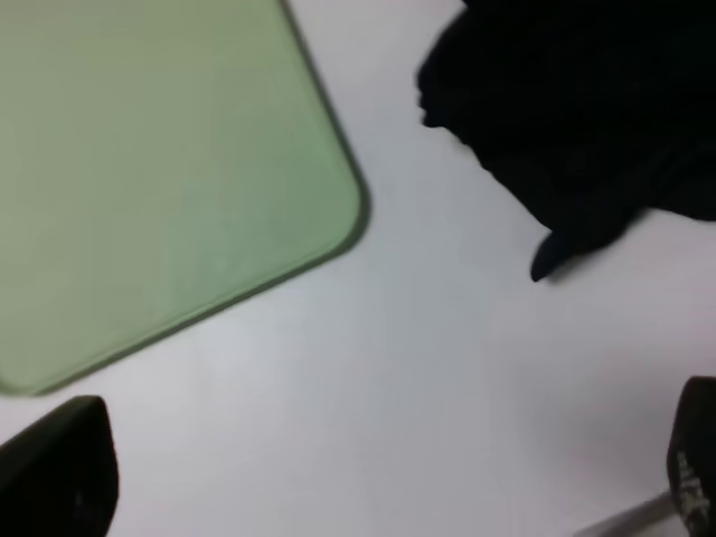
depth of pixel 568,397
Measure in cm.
39.5cm from the camera.

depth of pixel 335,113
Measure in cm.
43.0cm from the camera.

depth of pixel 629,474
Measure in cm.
38.7cm from the camera.

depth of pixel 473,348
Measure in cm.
40.5cm from the camera.

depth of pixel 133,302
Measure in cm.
42.7cm from the camera.

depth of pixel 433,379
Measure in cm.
40.5cm from the camera.

